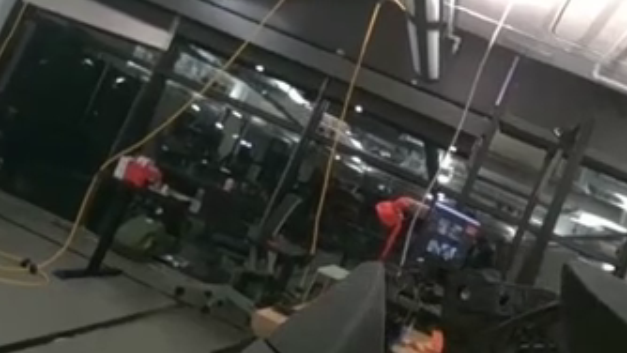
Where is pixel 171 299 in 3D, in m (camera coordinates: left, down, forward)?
(0.995, 0.889, 4.650)

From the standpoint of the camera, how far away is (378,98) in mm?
5036

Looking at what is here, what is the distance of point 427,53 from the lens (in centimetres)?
377.7

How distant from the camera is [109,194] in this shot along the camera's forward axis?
4.829 m

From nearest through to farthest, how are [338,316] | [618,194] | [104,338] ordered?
[338,316]
[104,338]
[618,194]

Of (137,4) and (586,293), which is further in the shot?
(137,4)

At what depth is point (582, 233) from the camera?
4732 millimetres

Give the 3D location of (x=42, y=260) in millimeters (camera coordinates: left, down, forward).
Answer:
(1774, 558, 4436)

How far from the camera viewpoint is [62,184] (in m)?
5.306

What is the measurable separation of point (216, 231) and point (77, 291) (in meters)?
0.990

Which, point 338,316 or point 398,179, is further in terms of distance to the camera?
point 398,179

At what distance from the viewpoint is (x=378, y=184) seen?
4831 millimetres

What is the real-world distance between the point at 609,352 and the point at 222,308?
184.86 inches

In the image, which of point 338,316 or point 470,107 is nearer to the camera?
point 338,316

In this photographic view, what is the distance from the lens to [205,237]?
4713mm

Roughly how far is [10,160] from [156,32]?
1.563 metres

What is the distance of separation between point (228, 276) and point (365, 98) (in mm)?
1775

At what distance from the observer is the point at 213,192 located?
4.742 metres

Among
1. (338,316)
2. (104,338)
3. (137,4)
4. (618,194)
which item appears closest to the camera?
(338,316)

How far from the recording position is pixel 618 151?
15.514ft

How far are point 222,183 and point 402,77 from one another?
5.482 ft

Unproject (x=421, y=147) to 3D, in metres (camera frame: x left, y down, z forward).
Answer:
(-0.880, -0.235, 4.872)

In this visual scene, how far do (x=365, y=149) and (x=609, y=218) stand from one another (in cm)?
209.4
